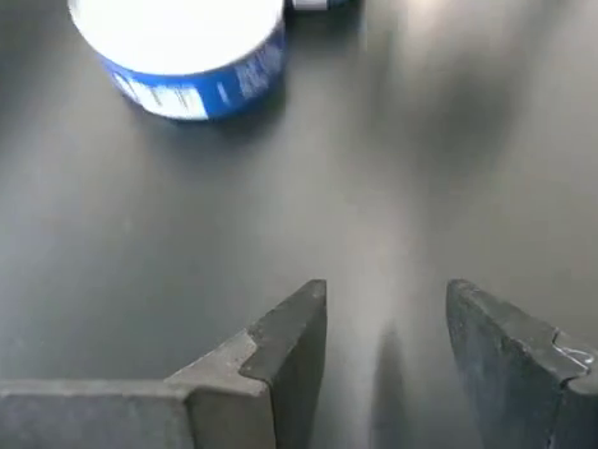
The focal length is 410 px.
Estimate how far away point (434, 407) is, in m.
0.153
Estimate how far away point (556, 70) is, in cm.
21.8
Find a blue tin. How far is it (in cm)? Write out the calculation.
Position in the image: (182, 47)
Opposite edges: (97, 55), (283, 55)
Apparent size = 283 - 97 = 186 px
Real size: about 7.5 cm
Distance = focal length * real size / apparent size = 410 * 7.5 / 186 = 16.5 cm
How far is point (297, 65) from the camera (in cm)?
20.4
